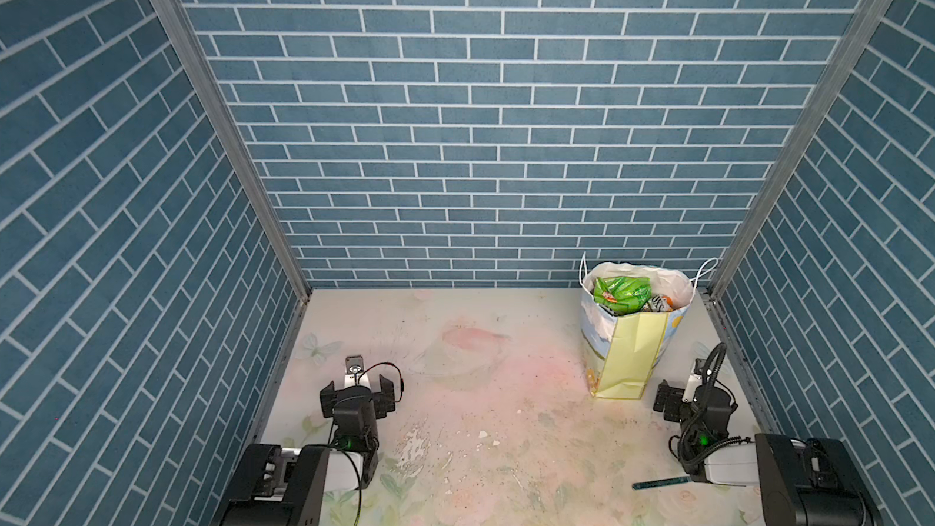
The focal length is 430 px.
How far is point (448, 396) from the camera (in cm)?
103.0
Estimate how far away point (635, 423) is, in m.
0.974
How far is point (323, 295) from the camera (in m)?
1.250
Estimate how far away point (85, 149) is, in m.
0.607
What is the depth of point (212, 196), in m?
0.894
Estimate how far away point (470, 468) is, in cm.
90.7
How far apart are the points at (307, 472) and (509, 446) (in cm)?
52.5
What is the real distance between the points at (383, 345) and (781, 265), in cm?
98.4
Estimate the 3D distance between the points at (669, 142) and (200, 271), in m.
1.010
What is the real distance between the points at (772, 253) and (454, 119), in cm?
80.9
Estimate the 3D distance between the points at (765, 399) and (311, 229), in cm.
122.9
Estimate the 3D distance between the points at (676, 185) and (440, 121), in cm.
57.1
